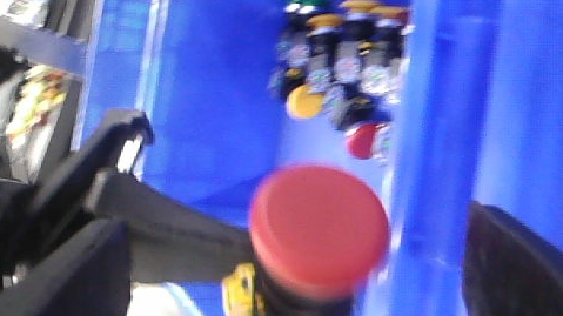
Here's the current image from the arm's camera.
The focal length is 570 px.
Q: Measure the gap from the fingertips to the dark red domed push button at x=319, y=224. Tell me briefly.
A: About 2.6 centimetres.
